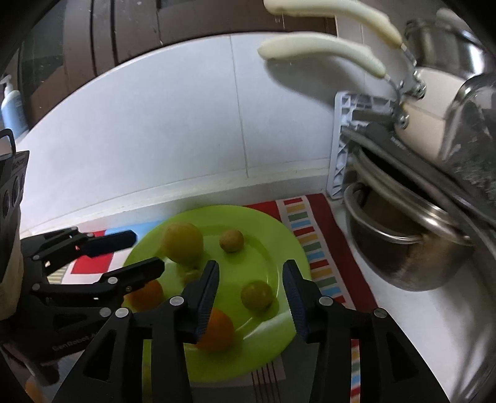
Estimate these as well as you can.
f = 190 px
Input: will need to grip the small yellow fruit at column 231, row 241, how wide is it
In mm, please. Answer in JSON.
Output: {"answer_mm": 28}
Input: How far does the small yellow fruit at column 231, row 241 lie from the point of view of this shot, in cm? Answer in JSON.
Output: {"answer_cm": 21.3}
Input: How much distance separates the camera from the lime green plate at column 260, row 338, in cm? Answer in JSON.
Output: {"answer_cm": 13.7}
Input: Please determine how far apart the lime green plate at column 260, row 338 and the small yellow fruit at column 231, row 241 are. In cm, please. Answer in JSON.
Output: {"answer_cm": 11.0}
